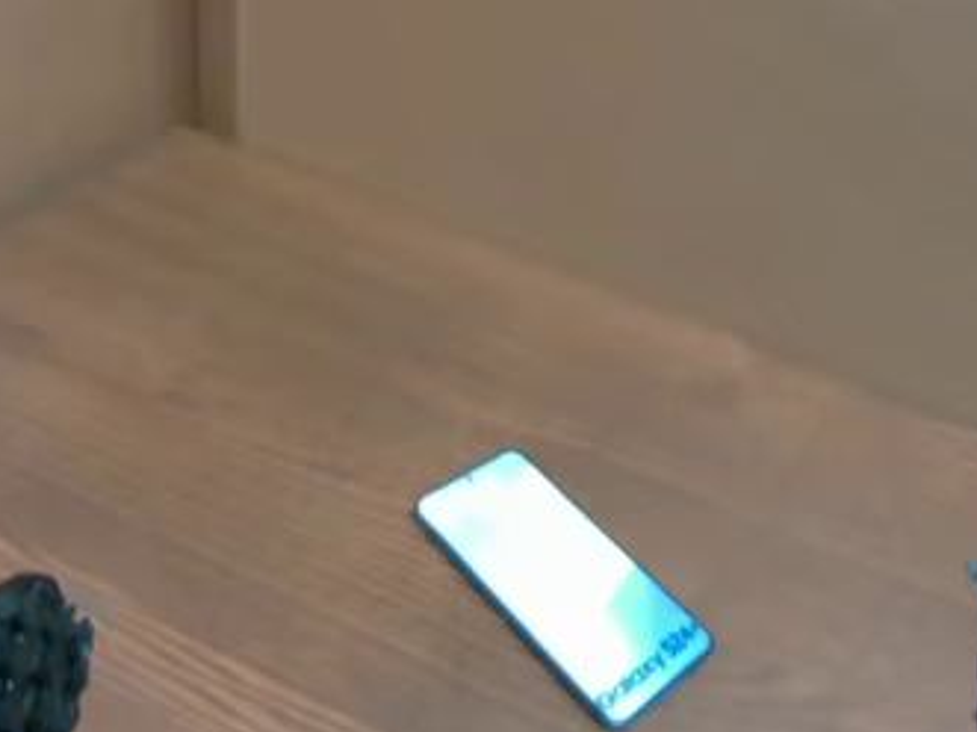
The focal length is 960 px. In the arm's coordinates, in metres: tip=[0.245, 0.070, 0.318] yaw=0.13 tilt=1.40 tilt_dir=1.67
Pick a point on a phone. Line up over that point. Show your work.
Phone: pixel (618, 639)
Spot straight below the gripper: below the image
Offset right in the image ≈ 0.100 m
Offset up in the image ≈ 0.226 m
Image right, in the arm's axes = (cos(yaw), sin(yaw)) = (cos(0.13), sin(0.13)) = (0.992, 0.130)
Image up, in the arm's axes = (-sin(yaw), cos(yaw)) = (-0.130, 0.992)
Move = offset right · image right + offset up · image up = 0.100 · (0.992, 0.130) + 0.226 · (-0.130, 0.992) = (0.070, 0.237) m
Goal = tip + move = (0.245, 0.070) + (0.070, 0.237) = (0.315, 0.307) m
Length of the move = √(0.070² + 0.237²) = 0.247 m
Already lined up (within 0.02 m)? 0.247 ≥ 0.02, so no
